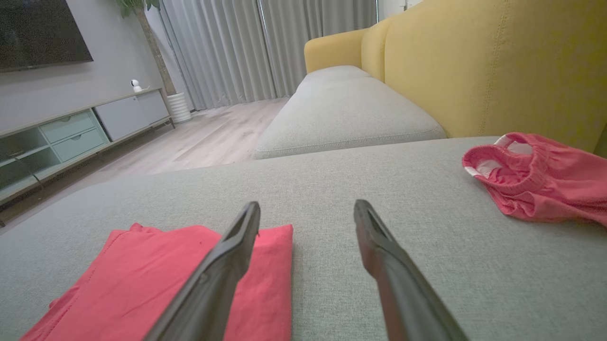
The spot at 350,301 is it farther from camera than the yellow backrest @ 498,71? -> No.
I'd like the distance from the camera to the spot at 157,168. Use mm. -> ~1728 millimeters.
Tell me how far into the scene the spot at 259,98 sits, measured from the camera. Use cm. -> ~376.3 centimeters.
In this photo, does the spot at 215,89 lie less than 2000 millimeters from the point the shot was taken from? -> No.
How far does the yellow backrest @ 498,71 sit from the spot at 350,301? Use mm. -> ~569 millimeters.
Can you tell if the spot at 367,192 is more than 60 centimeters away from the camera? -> No.
